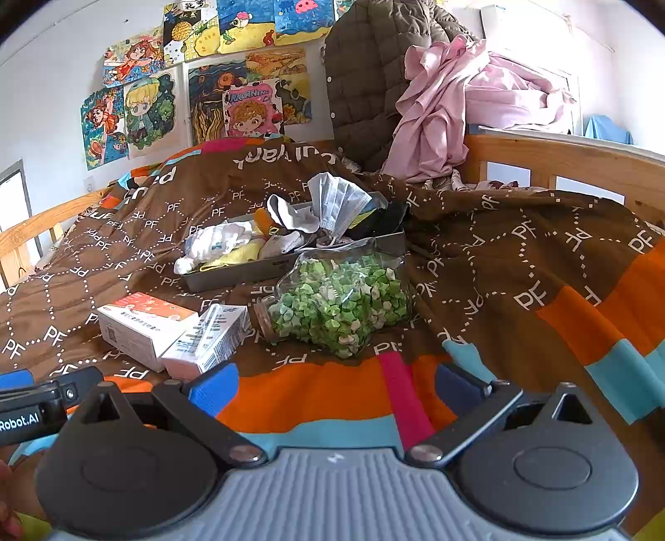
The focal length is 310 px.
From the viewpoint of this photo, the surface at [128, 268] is 0.500 m away.
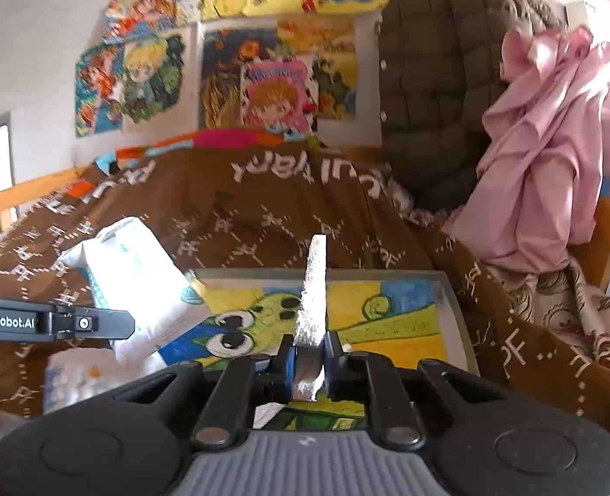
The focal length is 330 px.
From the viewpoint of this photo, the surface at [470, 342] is 0.259 m away.
